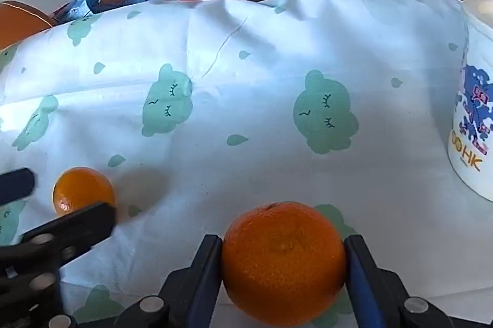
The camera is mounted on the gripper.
viewer distance to the dimpled round orange at [284, 261] (m)	0.098
the dimpled round orange at [284, 261] est. width (m)	0.043
